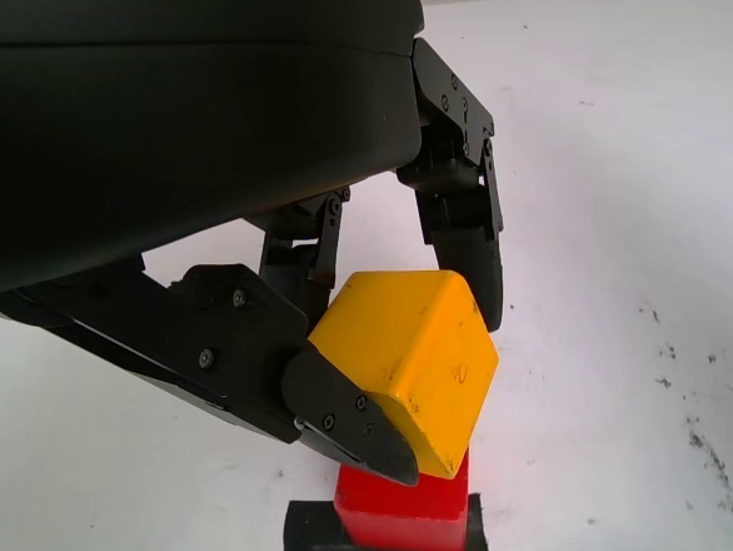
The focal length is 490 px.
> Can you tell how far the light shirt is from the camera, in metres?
No light shirt in view, so I can't say.
